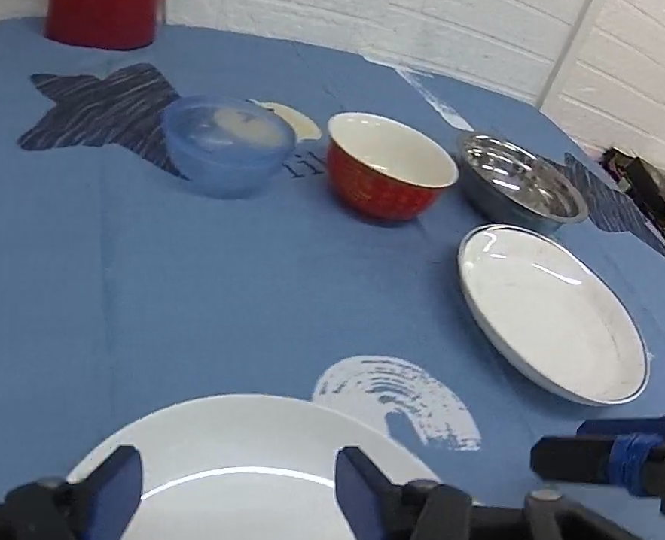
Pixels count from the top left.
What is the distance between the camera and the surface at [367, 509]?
0.112 m

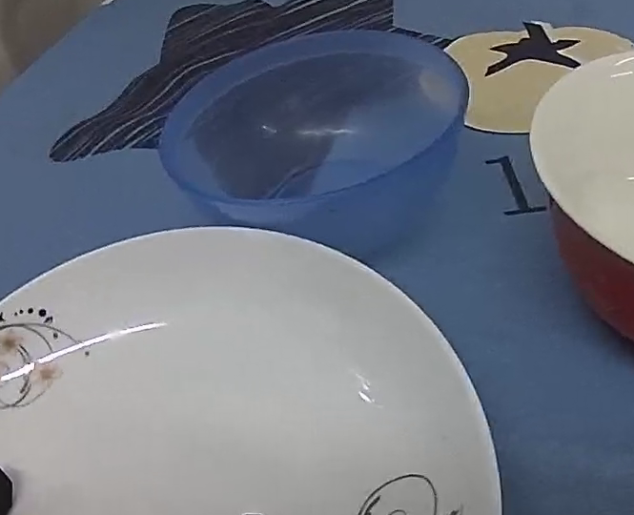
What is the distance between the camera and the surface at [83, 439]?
0.177 m

